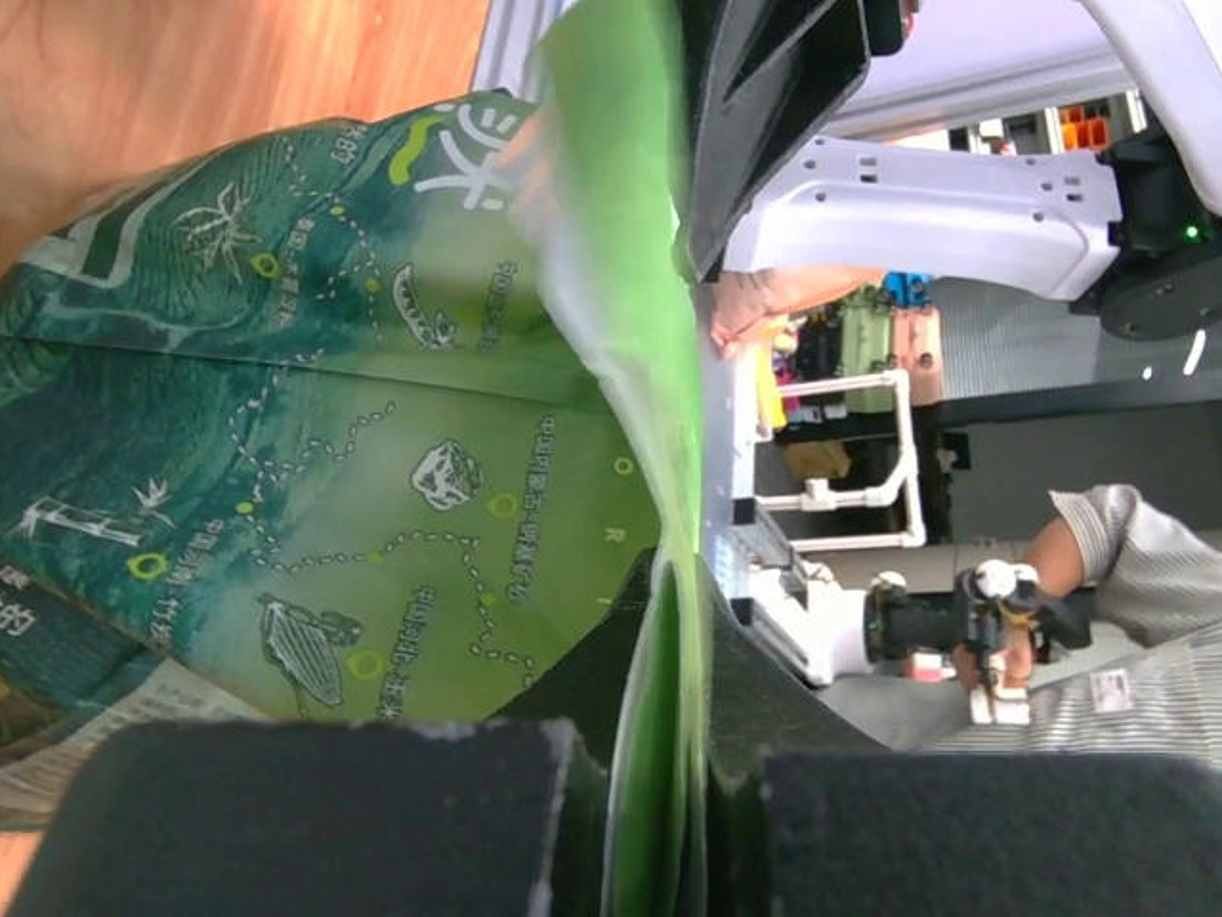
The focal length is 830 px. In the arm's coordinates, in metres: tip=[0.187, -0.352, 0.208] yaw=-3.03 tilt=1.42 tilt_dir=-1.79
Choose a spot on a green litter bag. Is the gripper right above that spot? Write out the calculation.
Green litter bag: pixel (272, 501)
Spot straight below the gripper: (575, 570)
Error right in the picture ≈ -0.025 m
Error up in the picture ≈ 0.012 m
Picture right, in the arm's axes = (cos(yaw), sin(yaw)) = (cos(-3.03), sin(-3.03)) = (-0.994, -0.111)
Picture up, in the arm's axes = (-sin(yaw), cos(yaw)) = (0.111, -0.994)
Move = error right * picture right + error up * picture up = -0.025 * (-0.994, -0.111) + 0.012 * (0.111, -0.994) = (0.026, -0.009) m
Goal = tip + move = (0.187, -0.352) + (0.026, -0.009) = (0.213, -0.361) m
Distance to move = sqrt(0.026^2 + (-0.009)^2) = 0.028 m
Lined up (within 0.02 m)? 0.028 >= 0.02, so no
